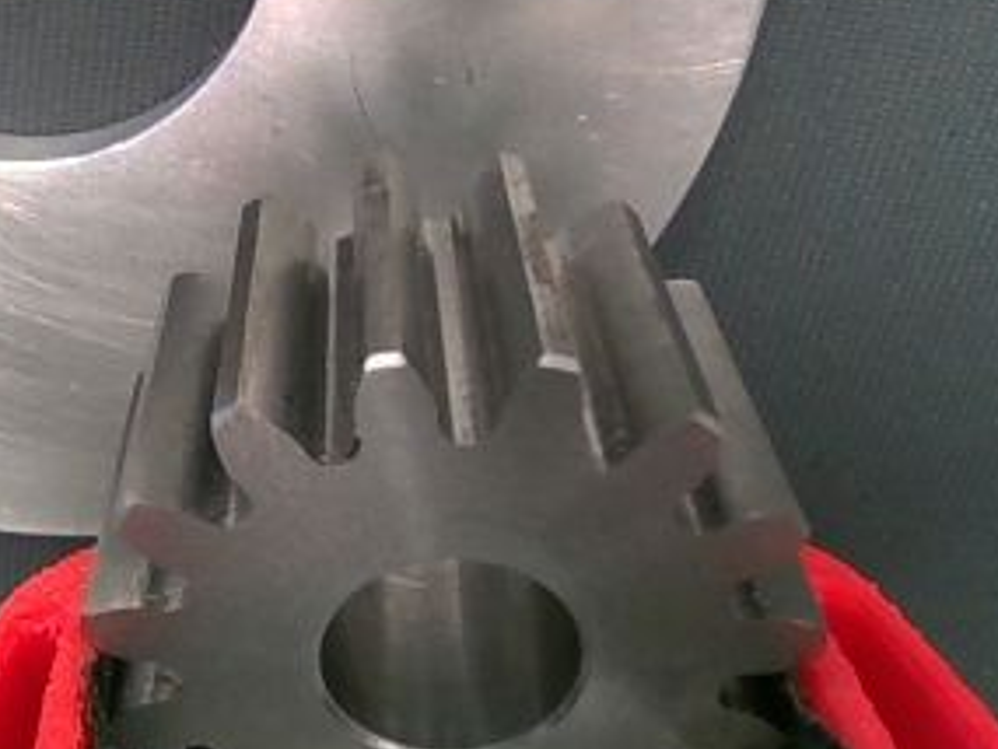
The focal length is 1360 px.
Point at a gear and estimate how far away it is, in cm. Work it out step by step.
Pixel: (499, 488)
Edges: (101, 557), (788, 498)
Size in pixels = √((788 - 101)² + (557 - 498)²) = 690 px
Physical size ≈ 3.9 cm
Depth = focal length · physical size / size in pixels = 1360 · 3.9 / 690 = 7.7 cm
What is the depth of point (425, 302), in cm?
7.9
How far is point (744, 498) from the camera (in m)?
0.07
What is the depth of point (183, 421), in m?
0.08
